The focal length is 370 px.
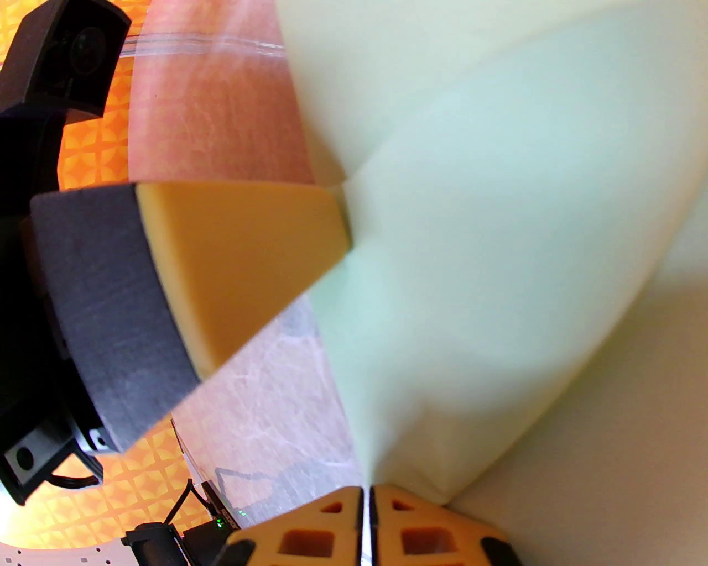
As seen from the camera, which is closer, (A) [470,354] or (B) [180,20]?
(A) [470,354]

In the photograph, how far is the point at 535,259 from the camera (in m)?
0.049

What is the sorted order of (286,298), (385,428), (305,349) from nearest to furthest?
(286,298) < (385,428) < (305,349)

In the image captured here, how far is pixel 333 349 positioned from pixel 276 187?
0.157 feet

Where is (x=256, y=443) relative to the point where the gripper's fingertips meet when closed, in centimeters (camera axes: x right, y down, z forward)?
(-5.5, 2.2, 8.6)

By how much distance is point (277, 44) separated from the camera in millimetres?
86

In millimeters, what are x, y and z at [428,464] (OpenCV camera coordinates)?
(15, 36, 78)

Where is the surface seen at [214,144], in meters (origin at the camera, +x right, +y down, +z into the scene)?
(-0.062, -0.068, 0.137)

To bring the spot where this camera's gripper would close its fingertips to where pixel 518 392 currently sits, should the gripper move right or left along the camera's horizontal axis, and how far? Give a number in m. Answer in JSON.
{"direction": "right", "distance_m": 0.024}

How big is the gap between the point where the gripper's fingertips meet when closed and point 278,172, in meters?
0.092

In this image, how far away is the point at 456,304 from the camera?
62mm

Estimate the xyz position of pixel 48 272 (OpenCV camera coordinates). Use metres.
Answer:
(-0.056, -0.006, 0.047)

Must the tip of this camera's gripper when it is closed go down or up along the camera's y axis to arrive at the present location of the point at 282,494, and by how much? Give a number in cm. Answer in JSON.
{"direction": "down", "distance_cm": 5.1}

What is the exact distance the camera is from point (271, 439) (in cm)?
15.7

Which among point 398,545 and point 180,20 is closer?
point 398,545

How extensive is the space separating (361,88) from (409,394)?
65 millimetres

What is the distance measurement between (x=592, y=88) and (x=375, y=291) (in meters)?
0.057

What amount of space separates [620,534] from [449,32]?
0.090 metres

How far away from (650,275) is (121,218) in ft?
0.252

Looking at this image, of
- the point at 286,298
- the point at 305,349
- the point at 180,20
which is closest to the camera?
the point at 286,298

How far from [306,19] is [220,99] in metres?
0.070

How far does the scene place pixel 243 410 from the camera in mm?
179

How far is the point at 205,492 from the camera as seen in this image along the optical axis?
0.412 metres

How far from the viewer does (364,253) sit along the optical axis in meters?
0.077

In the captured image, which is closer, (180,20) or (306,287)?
(306,287)

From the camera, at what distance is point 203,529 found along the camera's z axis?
0.348 m

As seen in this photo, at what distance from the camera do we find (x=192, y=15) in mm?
145
